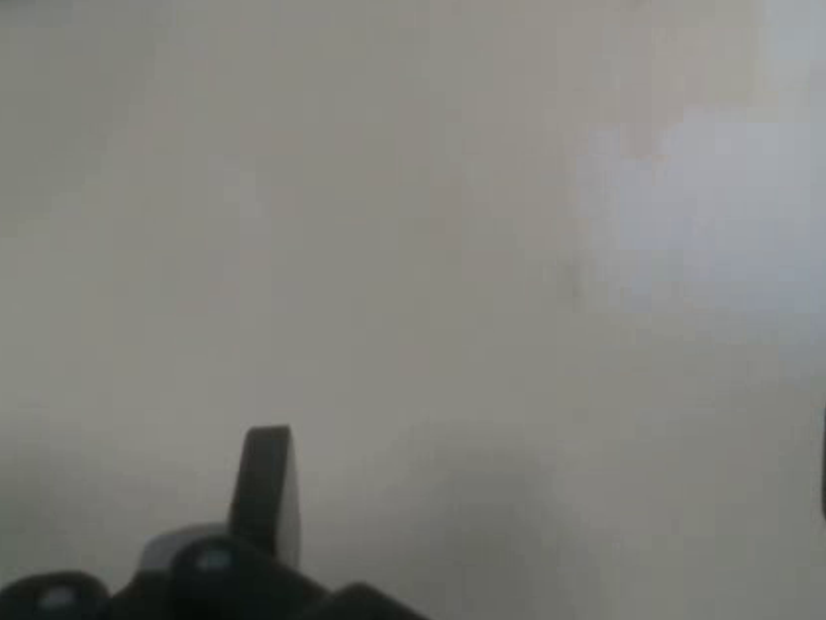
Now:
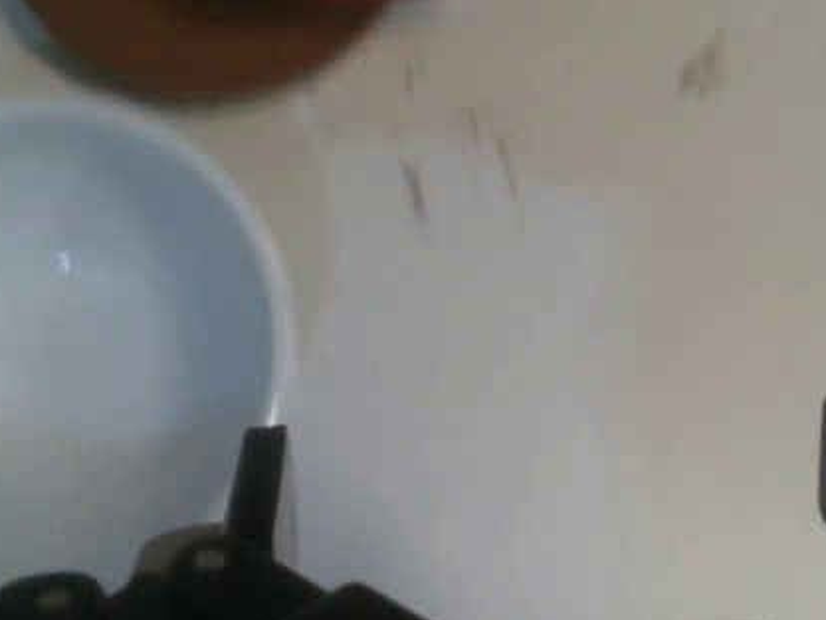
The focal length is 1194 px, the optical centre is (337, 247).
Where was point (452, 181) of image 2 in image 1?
out of view
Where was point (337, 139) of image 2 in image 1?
out of view
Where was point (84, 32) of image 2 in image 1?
out of view
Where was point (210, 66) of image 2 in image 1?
out of view
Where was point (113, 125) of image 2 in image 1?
out of view
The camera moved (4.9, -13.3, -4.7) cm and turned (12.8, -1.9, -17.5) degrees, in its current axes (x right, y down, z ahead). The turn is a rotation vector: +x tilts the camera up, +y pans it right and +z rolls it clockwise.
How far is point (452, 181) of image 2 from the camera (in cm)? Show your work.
Match in image 1: out of view, so can't triangulate
Depth ≈ 41.3 cm
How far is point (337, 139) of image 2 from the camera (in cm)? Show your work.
Match in image 1: out of view, so can't triangulate
Depth ≈ 41.6 cm
